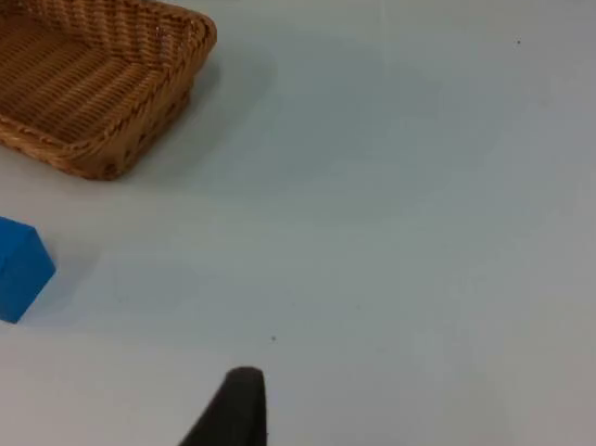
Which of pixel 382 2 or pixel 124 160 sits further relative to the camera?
pixel 382 2

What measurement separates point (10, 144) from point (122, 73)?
14.7 cm

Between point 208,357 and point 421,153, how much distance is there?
0.828 feet

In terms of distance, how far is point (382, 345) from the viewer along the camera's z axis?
1.424ft

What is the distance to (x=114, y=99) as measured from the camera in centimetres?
58.9

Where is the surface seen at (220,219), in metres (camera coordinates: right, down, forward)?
(-0.059, -0.003, 0.507)

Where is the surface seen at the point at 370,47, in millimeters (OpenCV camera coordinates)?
(72, -174, 659)

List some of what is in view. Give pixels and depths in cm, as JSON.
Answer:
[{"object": "basket", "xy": [153, 117], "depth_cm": 52.7}]

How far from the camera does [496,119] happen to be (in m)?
0.58

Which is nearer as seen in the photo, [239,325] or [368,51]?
[239,325]

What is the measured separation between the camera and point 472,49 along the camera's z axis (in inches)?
25.85

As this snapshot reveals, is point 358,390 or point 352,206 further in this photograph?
point 352,206

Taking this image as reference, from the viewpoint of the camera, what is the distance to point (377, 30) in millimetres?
678

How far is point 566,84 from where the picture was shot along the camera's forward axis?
61.8cm

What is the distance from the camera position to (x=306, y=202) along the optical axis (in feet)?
1.70

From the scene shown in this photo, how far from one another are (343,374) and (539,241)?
0.19m

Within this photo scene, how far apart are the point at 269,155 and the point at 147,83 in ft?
0.47

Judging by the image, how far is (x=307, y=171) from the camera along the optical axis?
54.2 cm
